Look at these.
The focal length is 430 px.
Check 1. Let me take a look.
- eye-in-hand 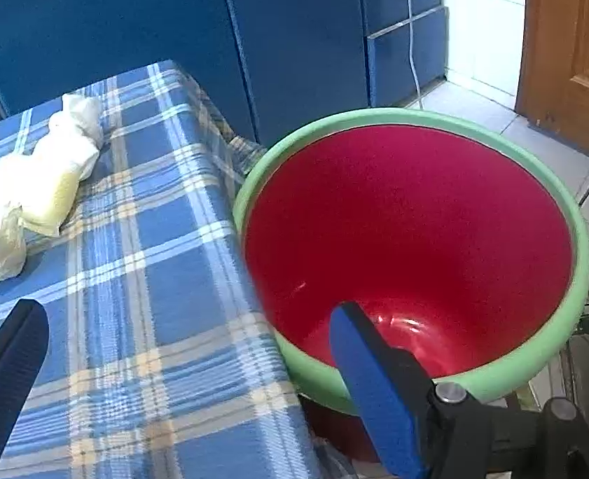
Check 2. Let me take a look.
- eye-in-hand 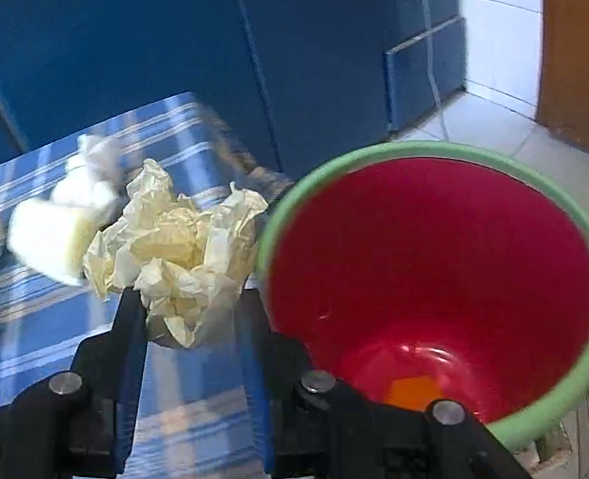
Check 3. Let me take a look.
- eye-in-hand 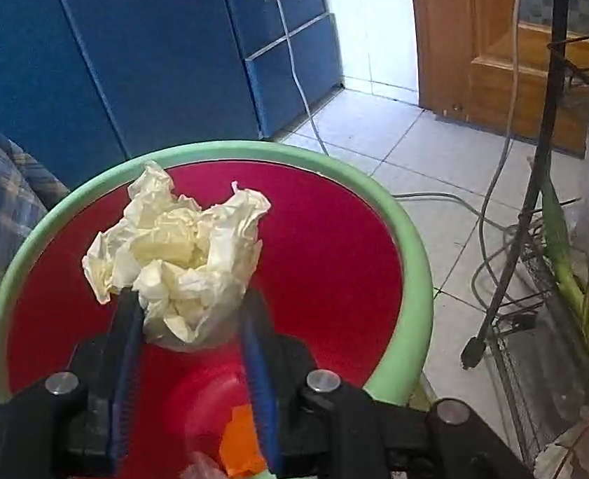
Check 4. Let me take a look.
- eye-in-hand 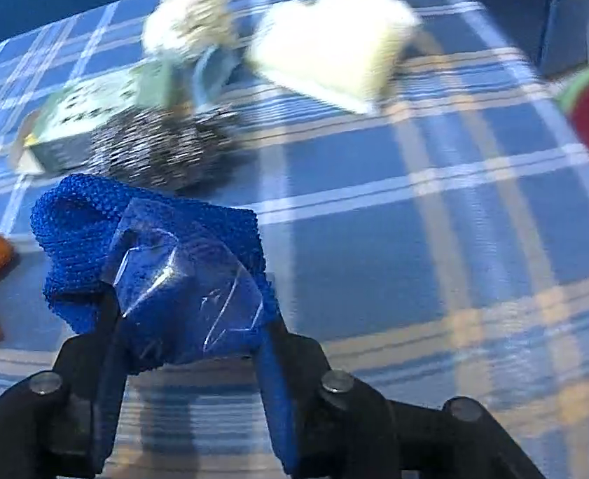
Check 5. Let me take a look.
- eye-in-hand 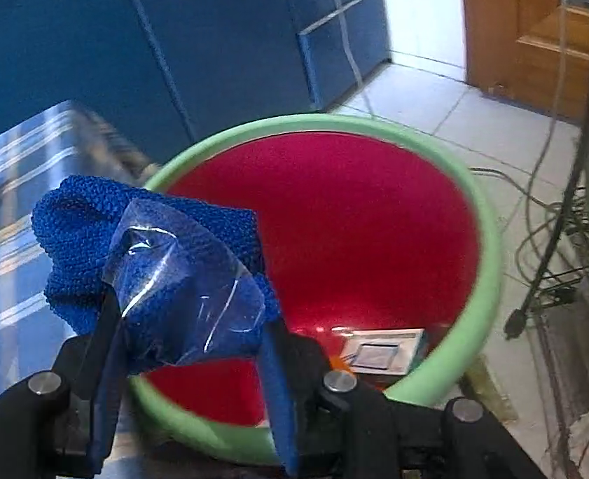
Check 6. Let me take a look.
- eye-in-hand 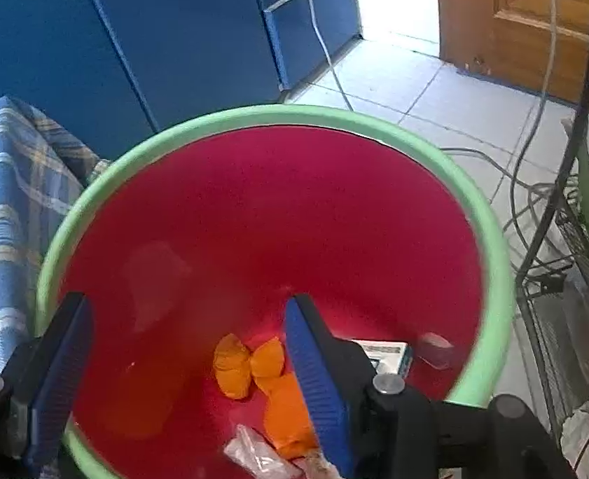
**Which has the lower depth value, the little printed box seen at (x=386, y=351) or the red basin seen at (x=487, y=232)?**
Comparing the little printed box seen at (x=386, y=351) with the red basin seen at (x=487, y=232), the nearer to the camera is the red basin.

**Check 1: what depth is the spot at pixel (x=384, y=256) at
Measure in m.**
Seen from the camera, the spot at pixel (x=384, y=256) lies at a depth of 0.443 m.

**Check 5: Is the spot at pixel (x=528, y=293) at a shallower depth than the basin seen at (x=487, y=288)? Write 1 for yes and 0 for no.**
0

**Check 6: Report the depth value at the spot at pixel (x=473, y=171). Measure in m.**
As far as I can tell, the spot at pixel (x=473, y=171) is 0.895 m from the camera.

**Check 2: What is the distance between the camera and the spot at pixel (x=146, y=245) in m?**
The picture puts the spot at pixel (x=146, y=245) at a depth of 0.118 m.

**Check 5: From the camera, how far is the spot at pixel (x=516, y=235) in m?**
The spot at pixel (x=516, y=235) appears at a camera distance of 0.837 m.

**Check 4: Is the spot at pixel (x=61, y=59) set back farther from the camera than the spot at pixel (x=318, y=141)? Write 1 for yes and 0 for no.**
1

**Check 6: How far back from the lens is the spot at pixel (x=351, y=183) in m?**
Along the camera's viewing axis, the spot at pixel (x=351, y=183) is 0.283 m out.

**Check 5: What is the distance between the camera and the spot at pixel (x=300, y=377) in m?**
The estimated depth of the spot at pixel (x=300, y=377) from the camera is 0.087 m.

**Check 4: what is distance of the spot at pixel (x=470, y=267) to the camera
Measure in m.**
Along the camera's viewing axis, the spot at pixel (x=470, y=267) is 0.156 m out.

